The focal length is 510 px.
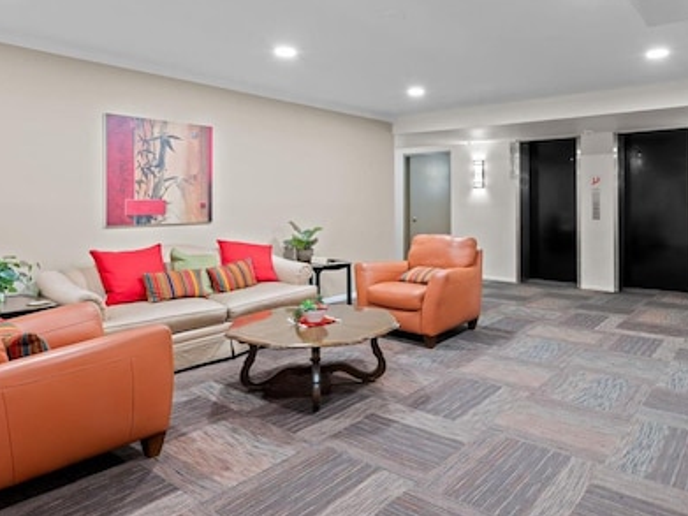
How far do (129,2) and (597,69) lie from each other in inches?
154

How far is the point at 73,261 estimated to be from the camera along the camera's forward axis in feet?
15.2

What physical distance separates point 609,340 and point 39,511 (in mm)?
4217

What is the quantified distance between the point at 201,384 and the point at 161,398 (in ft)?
3.87

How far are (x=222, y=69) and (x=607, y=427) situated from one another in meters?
4.39

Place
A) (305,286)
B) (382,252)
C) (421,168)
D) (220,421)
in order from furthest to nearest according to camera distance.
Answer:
1. (421,168)
2. (382,252)
3. (305,286)
4. (220,421)

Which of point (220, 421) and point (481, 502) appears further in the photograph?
point (220, 421)

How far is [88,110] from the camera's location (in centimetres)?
461

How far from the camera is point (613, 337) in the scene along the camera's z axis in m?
4.57

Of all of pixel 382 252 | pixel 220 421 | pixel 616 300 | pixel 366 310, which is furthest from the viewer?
pixel 382 252

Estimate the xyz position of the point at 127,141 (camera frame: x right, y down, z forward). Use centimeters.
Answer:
(-189, -106, 484)

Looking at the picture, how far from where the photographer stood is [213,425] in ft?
10.5

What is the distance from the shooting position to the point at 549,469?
2431 mm

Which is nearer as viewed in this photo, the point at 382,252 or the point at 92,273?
the point at 92,273

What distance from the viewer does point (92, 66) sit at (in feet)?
15.1

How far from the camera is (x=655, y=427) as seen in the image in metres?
2.76

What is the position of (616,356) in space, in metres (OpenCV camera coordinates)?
(2.26, 0.81, 4.01)

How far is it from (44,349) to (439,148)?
6.91 m

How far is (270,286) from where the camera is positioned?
5.15 metres

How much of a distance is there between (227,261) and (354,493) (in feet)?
11.2

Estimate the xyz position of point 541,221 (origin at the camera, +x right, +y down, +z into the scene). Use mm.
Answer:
(3130, -586, 7670)

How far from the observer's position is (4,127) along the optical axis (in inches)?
165

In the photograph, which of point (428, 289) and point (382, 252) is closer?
point (428, 289)
